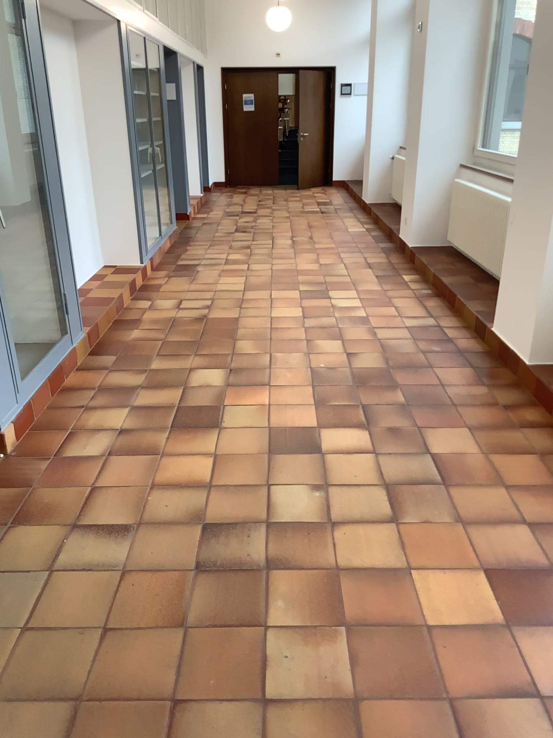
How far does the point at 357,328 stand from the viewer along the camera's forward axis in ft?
14.4

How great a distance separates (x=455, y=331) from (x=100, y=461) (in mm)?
2674

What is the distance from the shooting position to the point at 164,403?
10.8 ft

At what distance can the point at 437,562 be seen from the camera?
214 cm

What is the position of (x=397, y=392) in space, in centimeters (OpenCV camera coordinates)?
(69, 17, 343)

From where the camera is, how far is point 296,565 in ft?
6.98

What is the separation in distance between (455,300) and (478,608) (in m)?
3.40

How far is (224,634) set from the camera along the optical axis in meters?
1.85

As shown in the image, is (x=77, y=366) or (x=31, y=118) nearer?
(x=31, y=118)

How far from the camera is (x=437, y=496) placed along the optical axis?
2506 mm

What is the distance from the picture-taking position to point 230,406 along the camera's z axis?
3.26 m

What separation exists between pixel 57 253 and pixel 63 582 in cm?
221

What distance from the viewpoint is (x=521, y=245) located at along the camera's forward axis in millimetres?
3623

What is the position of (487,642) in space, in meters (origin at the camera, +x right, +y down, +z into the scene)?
(0.63, 0.84, 1.81)

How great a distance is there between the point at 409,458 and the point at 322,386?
0.84 metres

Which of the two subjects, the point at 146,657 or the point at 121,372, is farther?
the point at 121,372

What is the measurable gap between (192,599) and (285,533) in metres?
0.45

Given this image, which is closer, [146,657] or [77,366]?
[146,657]

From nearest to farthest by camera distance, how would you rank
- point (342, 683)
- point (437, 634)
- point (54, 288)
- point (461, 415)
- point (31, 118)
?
point (342, 683), point (437, 634), point (461, 415), point (31, 118), point (54, 288)

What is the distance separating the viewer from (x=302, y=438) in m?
2.95

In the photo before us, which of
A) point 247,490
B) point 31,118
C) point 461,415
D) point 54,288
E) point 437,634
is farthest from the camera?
point 54,288

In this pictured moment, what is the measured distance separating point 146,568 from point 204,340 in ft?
7.38

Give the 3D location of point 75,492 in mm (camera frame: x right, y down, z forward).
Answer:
(-831, 547, 2533)
